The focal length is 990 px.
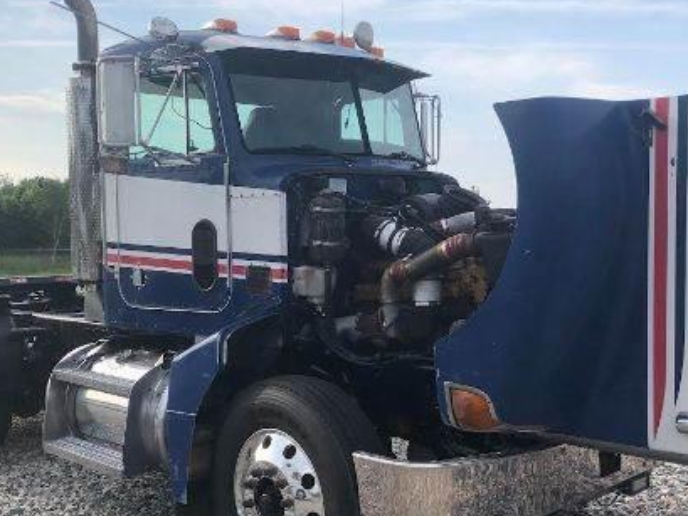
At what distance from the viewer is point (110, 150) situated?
19.2 feet

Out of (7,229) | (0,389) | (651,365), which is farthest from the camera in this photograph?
(7,229)

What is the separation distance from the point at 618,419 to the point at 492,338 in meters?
0.60

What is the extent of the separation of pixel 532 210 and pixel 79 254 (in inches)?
151

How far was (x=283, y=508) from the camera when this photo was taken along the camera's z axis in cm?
468

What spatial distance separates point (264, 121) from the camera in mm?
5780

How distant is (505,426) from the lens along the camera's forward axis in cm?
419

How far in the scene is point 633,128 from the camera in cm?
388

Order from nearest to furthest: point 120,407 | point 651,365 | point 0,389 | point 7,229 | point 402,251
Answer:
point 651,365, point 402,251, point 120,407, point 0,389, point 7,229

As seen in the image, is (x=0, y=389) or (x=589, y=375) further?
(x=0, y=389)

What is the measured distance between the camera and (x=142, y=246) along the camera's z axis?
6263 millimetres

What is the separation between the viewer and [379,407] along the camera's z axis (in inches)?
216

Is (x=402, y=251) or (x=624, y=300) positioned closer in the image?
(x=624, y=300)

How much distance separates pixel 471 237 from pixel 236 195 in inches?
63.6

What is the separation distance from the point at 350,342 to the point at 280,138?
4.35 ft

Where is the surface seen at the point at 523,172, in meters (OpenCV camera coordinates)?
(0.71, -0.34, 3.95)

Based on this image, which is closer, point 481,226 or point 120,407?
point 481,226

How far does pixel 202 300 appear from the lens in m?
5.88

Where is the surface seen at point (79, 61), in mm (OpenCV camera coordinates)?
(-1826, -1360, 6836)

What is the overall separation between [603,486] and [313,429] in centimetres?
143

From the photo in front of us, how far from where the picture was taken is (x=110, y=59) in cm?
565

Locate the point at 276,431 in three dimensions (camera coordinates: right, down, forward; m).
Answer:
(-0.32, 0.83, 4.73)

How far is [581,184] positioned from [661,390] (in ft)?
2.86
